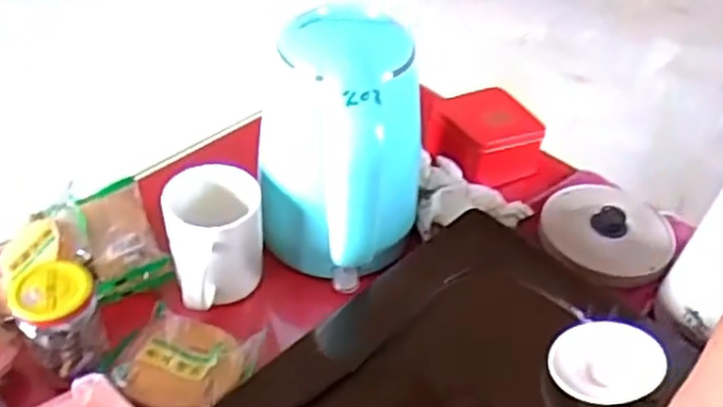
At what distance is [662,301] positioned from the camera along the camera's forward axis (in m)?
0.702

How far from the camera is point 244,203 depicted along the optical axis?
2.187 ft

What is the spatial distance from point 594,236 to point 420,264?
0.685ft

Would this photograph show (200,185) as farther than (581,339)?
Yes

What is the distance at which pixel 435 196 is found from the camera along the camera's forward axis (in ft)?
2.460

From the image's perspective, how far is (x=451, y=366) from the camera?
0.587 meters

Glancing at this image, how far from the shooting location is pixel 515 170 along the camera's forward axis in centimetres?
82.1

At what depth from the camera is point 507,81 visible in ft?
7.817

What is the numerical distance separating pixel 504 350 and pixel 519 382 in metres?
0.030

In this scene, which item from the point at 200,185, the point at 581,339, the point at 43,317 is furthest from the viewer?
the point at 200,185

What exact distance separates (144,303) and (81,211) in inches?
4.06

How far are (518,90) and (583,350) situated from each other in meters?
1.930

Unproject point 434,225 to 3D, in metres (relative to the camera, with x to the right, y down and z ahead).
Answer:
(0.075, 0.023, 0.758)

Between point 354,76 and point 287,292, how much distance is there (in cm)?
24.5

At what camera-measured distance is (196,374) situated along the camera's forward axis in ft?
1.969

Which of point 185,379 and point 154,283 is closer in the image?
point 185,379

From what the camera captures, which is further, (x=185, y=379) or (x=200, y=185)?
(x=200, y=185)

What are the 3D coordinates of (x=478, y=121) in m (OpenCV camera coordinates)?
(0.126, -0.089, 0.805)

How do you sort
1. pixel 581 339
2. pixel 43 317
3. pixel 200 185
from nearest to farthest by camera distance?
pixel 43 317 → pixel 581 339 → pixel 200 185

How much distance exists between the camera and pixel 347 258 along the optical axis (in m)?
0.630

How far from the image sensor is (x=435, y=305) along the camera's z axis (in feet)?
2.031

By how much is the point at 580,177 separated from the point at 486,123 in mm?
128

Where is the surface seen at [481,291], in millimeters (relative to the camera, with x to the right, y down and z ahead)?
(103, 76, 634)
